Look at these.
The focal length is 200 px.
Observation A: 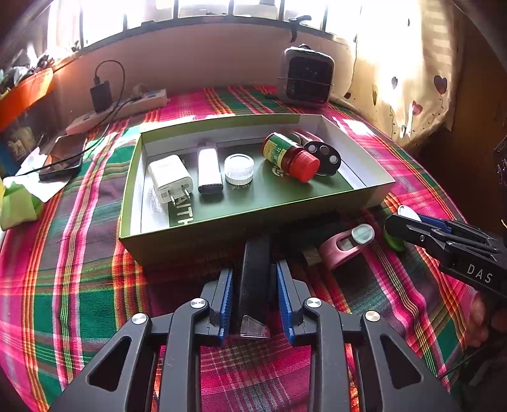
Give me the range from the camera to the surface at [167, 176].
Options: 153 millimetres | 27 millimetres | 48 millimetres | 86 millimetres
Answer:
153 millimetres
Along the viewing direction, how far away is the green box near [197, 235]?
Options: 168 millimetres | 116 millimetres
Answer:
116 millimetres
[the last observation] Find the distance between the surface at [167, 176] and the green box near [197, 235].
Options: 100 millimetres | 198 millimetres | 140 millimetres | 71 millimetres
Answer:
71 millimetres
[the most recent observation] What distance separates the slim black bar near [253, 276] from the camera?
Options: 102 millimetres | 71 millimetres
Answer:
102 millimetres
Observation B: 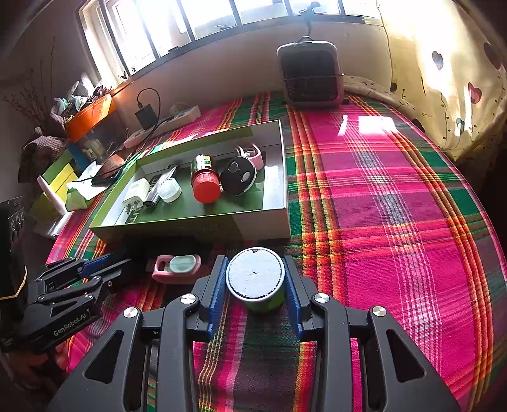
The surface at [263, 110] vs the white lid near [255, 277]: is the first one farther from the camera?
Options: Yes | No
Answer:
Yes
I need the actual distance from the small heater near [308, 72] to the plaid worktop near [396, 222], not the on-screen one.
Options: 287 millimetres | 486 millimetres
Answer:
287 millimetres
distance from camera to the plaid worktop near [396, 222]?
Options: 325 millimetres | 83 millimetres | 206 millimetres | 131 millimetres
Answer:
131 millimetres
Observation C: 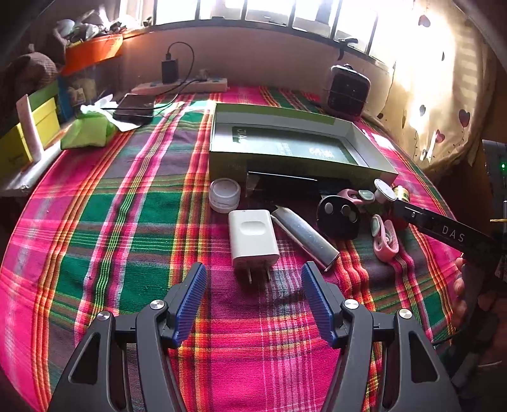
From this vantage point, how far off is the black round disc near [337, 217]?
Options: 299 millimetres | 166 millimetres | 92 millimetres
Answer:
166 millimetres
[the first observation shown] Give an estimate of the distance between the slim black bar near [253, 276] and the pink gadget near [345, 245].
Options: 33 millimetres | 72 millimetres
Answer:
72 millimetres
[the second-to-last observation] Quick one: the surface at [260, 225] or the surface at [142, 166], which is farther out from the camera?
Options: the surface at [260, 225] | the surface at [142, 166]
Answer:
the surface at [142, 166]
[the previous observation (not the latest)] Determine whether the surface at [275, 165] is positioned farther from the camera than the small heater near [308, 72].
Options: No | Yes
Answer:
No
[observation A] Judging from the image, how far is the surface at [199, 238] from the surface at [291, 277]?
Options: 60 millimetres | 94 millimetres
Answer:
60 millimetres
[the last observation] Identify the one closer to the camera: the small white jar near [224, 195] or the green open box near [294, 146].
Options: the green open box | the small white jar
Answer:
the small white jar
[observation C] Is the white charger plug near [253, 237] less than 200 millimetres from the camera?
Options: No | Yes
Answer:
Yes
